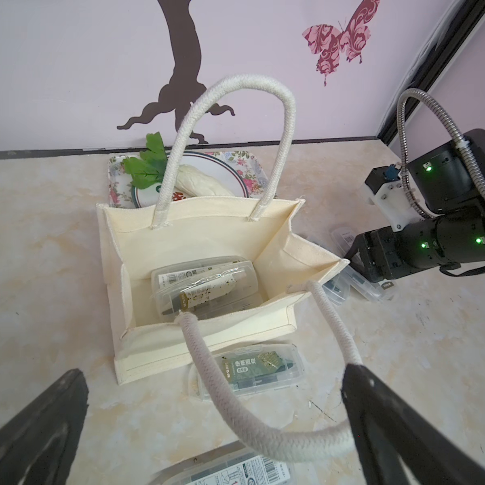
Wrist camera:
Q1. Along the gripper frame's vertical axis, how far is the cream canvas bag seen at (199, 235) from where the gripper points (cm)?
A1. 6.4 cm down.

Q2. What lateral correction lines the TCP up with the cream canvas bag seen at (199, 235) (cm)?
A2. 1.5 cm to the left.

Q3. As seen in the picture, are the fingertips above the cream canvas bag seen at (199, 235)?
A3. No.

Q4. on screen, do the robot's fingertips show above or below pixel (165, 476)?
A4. Above.

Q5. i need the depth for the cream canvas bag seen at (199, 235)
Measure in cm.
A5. 33.2 cm.

